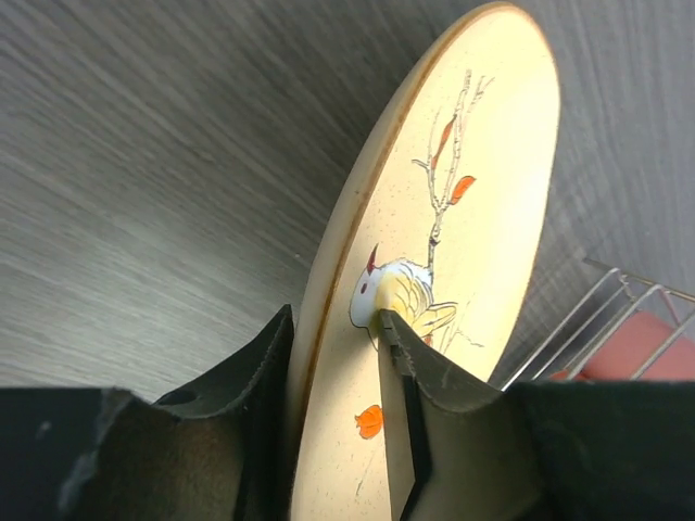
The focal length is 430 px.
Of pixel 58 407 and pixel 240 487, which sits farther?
pixel 240 487

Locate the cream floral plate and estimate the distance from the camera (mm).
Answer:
(467, 217), 171 mm

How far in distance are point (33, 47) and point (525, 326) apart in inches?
12.01

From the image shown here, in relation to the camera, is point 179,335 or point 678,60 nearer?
point 179,335

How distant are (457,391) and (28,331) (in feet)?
0.49

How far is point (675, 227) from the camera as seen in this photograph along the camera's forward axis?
1.111ft

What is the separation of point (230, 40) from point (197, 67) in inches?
0.52

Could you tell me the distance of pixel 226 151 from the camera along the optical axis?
0.479ft

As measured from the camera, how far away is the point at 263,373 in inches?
3.42

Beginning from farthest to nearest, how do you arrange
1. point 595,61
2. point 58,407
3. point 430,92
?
point 595,61
point 430,92
point 58,407

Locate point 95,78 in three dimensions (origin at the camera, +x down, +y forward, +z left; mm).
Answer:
(-52, 119, 71)

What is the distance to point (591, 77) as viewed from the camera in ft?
0.68

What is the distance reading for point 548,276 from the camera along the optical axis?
28.7 cm

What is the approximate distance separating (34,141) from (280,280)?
9.8 centimetres

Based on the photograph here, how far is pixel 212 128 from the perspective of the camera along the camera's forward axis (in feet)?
0.46

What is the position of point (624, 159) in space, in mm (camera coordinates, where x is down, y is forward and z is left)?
(-63, 257, -168)

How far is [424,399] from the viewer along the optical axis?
2.74 inches

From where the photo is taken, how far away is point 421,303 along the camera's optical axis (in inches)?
6.42
